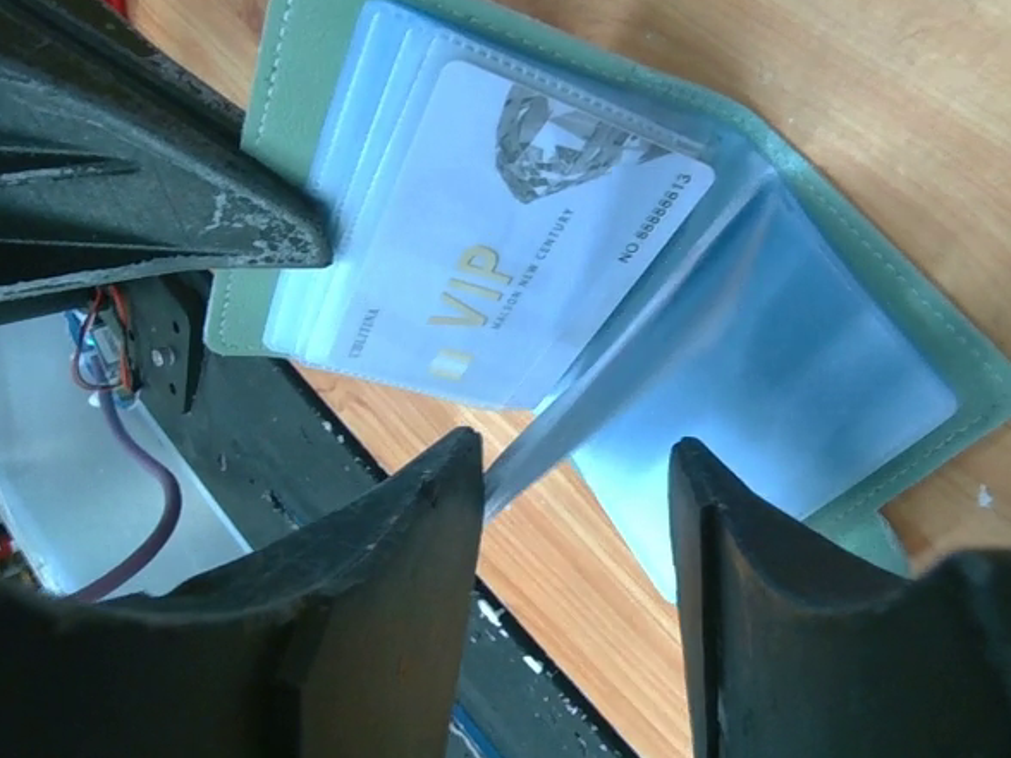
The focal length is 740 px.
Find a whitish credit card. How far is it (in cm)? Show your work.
Pixel: (539, 205)
Edges: (386, 208), (616, 304)
Apparent size = sqrt((616 - 386)^2 + (304 - 208)^2) = 249 px
True size: about 5.0 cm
Distance = focal length * true size / apparent size = 740 * 5.0 / 249 = 14.9 cm
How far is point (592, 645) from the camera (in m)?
0.227
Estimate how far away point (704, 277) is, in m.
0.155
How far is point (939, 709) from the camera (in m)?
0.038
